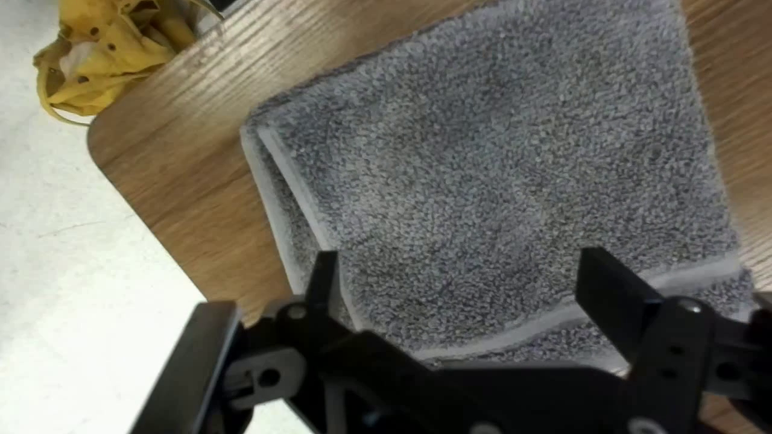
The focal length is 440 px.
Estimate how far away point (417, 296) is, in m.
0.19
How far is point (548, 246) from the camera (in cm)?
18.2
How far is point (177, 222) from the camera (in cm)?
21.2
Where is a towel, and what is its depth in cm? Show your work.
Position in the image: (499, 146)
Endpoints: (281, 256), (713, 143)
Size in pixels = sqrt((713 - 281)**2 + (256 - 143)**2) = 447 px
True size ~ 18.0 cm
Distance from the camera = focal length * true size / size in pixels = 440 * 18.0 / 447 = 17.7 cm
